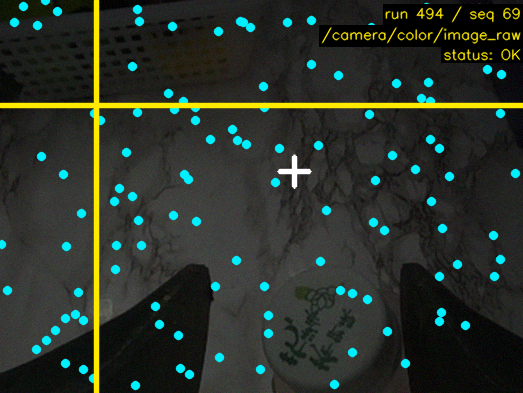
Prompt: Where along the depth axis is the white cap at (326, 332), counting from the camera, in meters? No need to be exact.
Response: Somewhere near 0.13 m.

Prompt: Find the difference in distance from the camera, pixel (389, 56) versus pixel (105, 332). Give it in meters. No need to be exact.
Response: That's about 0.37 m.

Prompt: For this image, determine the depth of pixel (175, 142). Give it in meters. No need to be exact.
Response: Its depth is about 0.44 m.

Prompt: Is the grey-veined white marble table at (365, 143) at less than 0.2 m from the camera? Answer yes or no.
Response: No.

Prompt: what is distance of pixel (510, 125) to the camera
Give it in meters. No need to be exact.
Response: Roughly 0.42 m from the viewpoint.

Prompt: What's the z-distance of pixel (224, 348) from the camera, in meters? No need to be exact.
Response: Close to 0.35 m.

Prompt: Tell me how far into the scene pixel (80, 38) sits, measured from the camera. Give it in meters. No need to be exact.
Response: Maybe 0.39 m.

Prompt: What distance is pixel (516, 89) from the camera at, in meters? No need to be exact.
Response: Its depth is about 0.40 m.

